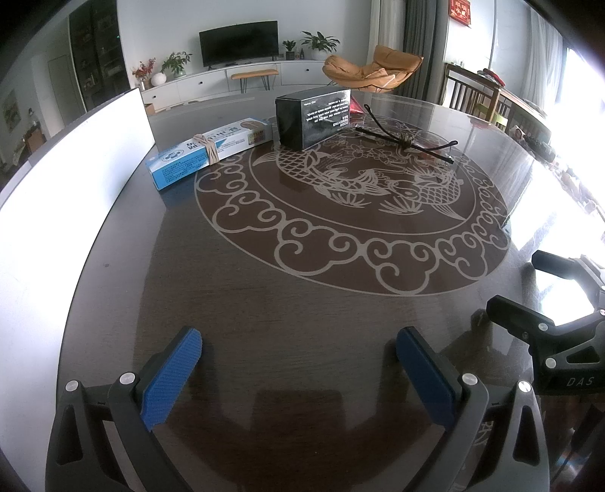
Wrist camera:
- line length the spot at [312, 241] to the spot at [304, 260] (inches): 0.7
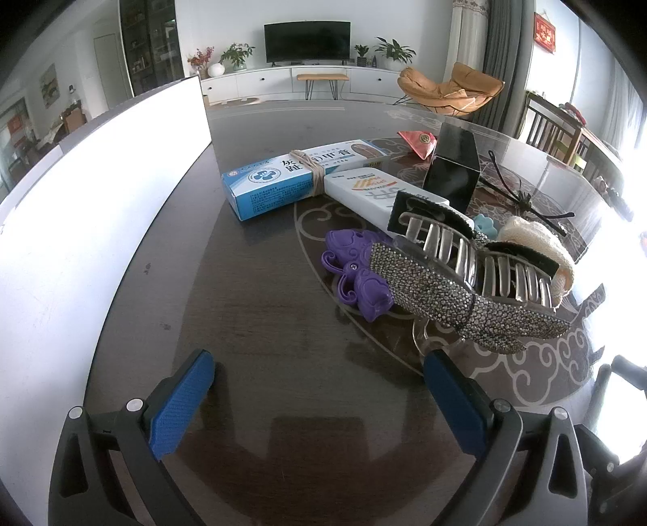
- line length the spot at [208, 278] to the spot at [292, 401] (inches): 3.7
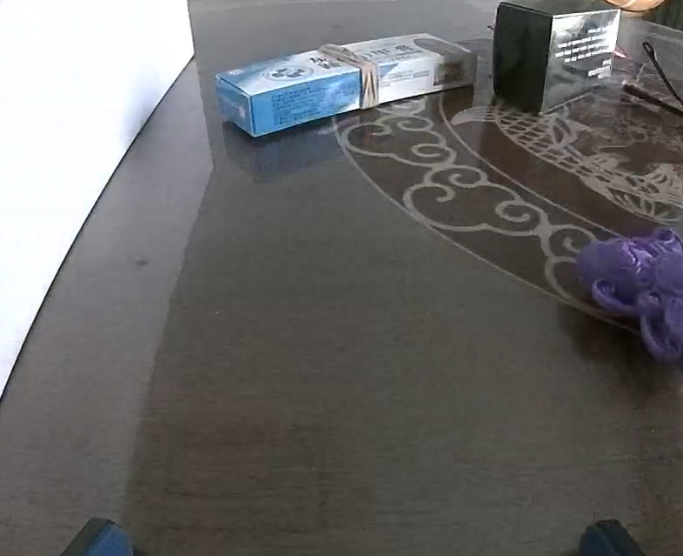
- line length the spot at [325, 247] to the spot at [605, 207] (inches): 5.0
